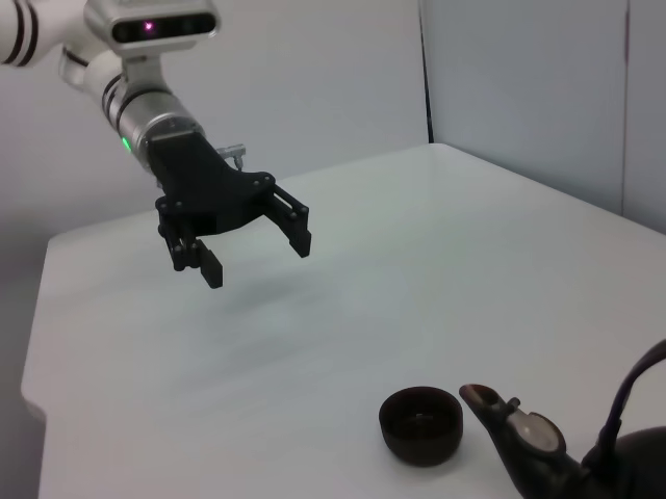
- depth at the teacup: 399 mm.
